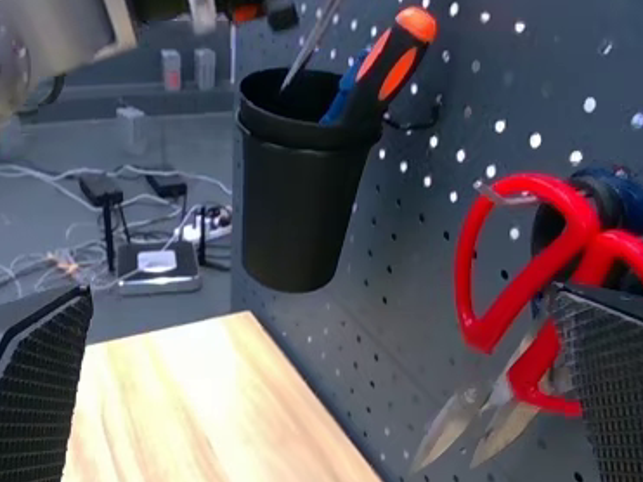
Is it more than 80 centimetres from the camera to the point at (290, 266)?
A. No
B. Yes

A

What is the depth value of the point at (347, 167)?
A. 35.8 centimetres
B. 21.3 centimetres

A

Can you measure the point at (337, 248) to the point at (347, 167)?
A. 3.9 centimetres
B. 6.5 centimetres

B

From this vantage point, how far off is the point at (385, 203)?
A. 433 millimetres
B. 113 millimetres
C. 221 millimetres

A

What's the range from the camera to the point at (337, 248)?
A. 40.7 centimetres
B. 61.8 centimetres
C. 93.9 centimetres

A

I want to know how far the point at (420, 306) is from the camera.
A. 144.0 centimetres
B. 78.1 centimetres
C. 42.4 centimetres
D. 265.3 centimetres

C

